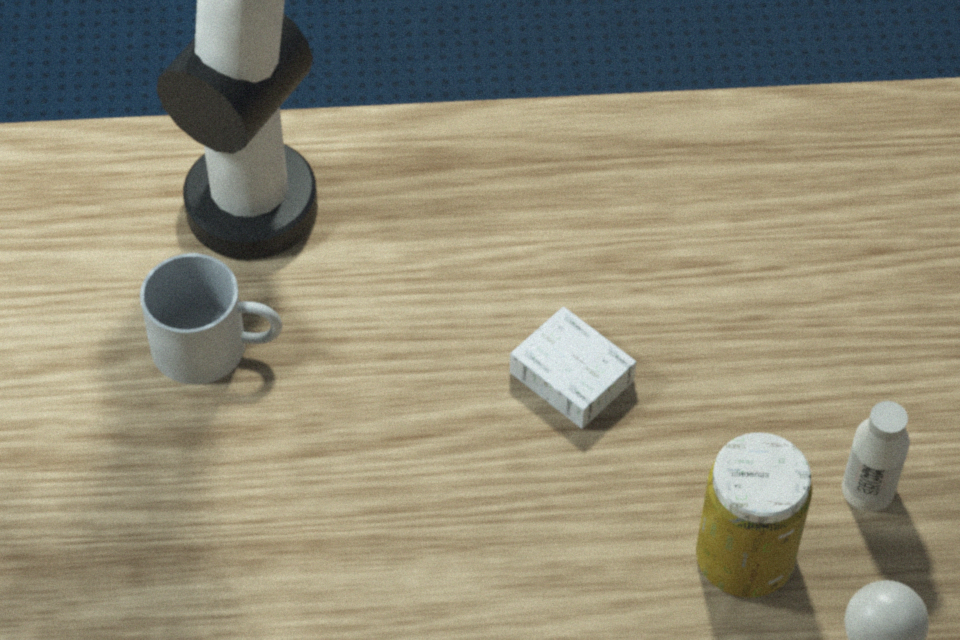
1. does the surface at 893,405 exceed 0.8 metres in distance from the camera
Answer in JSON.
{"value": true}
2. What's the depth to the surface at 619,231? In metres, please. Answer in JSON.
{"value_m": 2.06}
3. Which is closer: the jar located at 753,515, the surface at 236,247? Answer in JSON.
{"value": "jar located at 753,515"}
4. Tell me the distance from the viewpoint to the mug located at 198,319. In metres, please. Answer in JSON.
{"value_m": 1.99}
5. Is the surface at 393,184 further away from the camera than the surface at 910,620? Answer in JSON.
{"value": true}
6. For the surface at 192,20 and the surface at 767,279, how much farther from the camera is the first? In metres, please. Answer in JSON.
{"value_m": 1.03}
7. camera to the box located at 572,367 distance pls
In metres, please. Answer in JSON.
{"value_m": 1.93}
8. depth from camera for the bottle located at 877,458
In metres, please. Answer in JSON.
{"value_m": 1.82}
